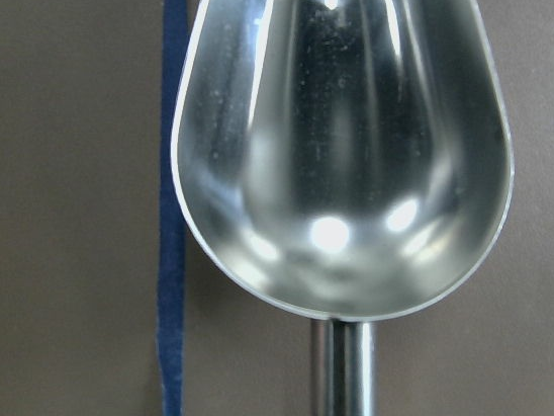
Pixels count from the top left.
[request] Which sits further from the lens, point (103, 154) or point (276, 245)?
[reply] Point (103, 154)
[request] Tell me the distance between the camera and point (133, 59).
[reply] About 176 mm
[request] Which is further into the scene, point (49, 354) or point (356, 241)?
[reply] Point (49, 354)
[request] Tell me the distance between the camera and point (207, 389).
[reply] About 176 mm
[request] Estimate the true distance between point (103, 154) and point (356, 241).
[reply] About 99 mm
[request] What depth would a depth sensor at the camera report for point (113, 393)?
[reply] About 176 mm
